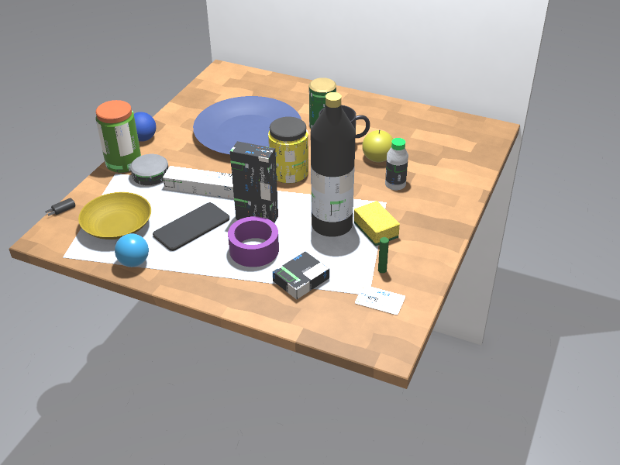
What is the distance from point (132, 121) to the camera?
1.787 m

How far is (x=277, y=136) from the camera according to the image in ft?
5.698

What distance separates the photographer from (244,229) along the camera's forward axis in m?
1.645

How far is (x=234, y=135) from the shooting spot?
6.431ft

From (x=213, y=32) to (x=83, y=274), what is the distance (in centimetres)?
90.3

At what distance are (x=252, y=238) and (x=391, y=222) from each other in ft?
0.958

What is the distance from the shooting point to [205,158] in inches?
74.52

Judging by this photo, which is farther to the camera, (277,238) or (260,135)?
(260,135)

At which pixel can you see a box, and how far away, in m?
(198,181), 1.764 m

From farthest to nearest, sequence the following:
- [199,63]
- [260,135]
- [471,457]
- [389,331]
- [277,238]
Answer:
1. [199,63]
2. [471,457]
3. [260,135]
4. [277,238]
5. [389,331]

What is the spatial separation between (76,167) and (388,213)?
77.77 inches

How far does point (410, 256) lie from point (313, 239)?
204mm

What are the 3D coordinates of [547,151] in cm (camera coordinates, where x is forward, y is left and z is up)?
(332.9, -99.1, 33.8)

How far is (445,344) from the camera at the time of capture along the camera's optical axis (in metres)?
2.523

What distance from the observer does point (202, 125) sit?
197.2cm

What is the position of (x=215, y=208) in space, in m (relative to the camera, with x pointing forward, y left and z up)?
(1.732, 0.204, 0.051)

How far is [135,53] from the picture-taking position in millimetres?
4014

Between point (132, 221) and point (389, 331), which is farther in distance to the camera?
point (132, 221)
